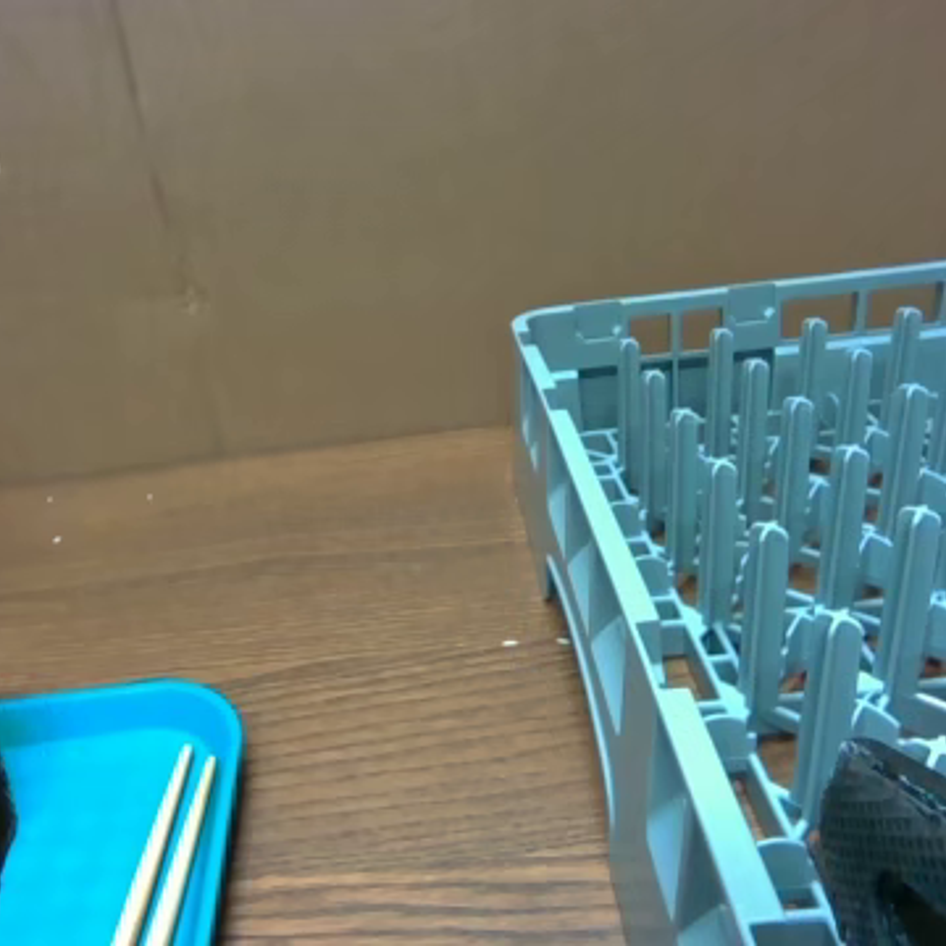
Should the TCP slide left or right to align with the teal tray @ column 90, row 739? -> Left, judging by the image.
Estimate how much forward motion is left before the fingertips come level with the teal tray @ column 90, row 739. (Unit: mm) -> Something like 220 millimetres.
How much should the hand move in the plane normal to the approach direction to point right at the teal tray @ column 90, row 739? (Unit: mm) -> Move the gripper 145 millimetres to the left and 194 millimetres down.
